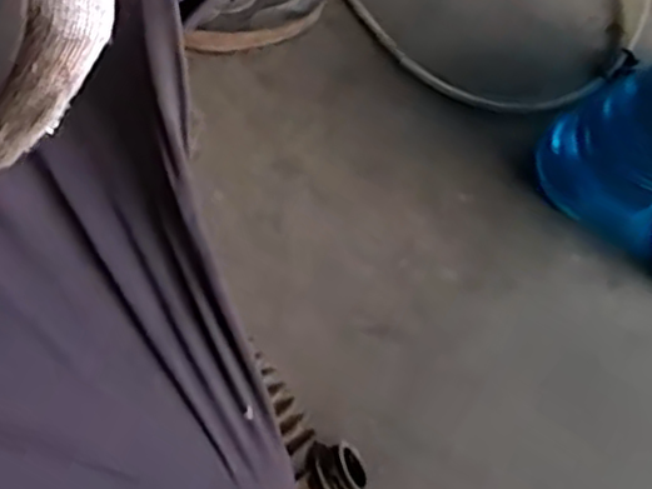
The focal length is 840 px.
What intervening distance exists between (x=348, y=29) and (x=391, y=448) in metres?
0.368

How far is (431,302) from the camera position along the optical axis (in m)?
0.760

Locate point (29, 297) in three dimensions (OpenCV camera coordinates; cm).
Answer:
(-15.7, 2.9, 43.5)

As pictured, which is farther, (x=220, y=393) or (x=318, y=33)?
(x=318, y=33)

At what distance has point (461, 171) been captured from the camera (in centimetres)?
78.0

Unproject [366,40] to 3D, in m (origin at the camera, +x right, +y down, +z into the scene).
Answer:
(0.037, -0.190, 0.786)

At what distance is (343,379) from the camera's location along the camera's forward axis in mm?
728

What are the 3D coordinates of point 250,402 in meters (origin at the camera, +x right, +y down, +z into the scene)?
(-0.046, 0.093, 0.520)

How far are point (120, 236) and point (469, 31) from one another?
0.465 meters

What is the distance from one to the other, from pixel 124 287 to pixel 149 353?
0.040 m

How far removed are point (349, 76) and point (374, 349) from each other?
0.245 m

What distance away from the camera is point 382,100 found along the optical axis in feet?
2.569

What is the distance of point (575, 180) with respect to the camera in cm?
79.0

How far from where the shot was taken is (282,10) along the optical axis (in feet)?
2.396

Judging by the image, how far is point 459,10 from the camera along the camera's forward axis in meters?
0.804

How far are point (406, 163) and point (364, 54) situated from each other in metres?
0.108

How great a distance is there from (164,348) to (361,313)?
28.0 centimetres

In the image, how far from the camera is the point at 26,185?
436mm

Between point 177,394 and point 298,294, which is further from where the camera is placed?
point 298,294

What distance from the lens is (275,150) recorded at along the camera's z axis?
2.477 feet

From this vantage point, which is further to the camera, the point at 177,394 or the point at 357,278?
the point at 357,278
